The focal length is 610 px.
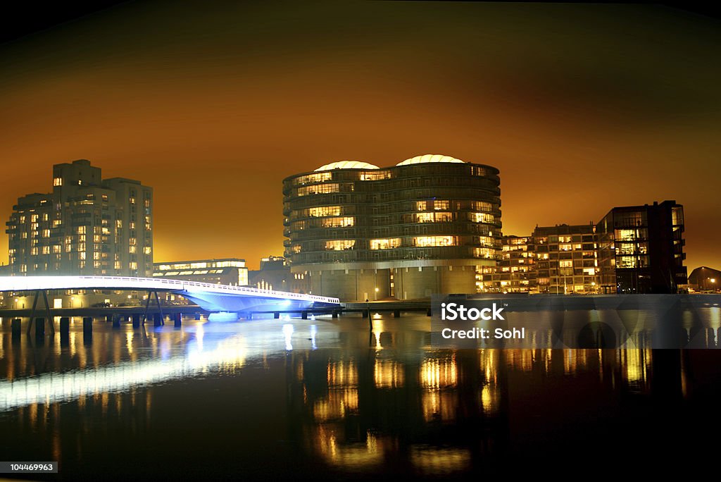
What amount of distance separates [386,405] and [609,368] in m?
14.1

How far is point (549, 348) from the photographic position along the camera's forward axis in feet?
132

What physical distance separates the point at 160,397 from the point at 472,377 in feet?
45.1

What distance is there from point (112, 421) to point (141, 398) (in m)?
4.40

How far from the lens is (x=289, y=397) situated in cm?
2394

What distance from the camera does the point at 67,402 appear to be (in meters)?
23.6

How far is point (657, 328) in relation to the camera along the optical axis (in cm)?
5953

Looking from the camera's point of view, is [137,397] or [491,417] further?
[137,397]

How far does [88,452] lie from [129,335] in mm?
51661

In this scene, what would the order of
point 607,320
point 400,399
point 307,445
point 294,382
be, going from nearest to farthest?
point 307,445 < point 400,399 < point 294,382 < point 607,320

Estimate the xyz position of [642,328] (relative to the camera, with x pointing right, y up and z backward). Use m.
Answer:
(27.69, -8.54, -59.78)

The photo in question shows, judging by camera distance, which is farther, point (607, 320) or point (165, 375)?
point (607, 320)

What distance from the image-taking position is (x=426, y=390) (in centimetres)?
2480

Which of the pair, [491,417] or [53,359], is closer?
[491,417]

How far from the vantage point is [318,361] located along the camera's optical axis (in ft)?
116

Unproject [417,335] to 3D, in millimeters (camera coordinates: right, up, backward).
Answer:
(5047, -8370, -54219)

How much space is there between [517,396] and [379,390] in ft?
18.3

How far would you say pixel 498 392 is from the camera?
2420 cm

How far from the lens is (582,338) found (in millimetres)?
49406

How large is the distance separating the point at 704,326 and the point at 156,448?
62293mm

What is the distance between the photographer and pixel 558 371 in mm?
29422

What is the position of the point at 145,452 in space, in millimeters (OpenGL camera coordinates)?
(-5556, -5446, -15727)

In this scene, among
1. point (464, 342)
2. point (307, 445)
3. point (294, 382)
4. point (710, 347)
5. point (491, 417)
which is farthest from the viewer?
point (464, 342)
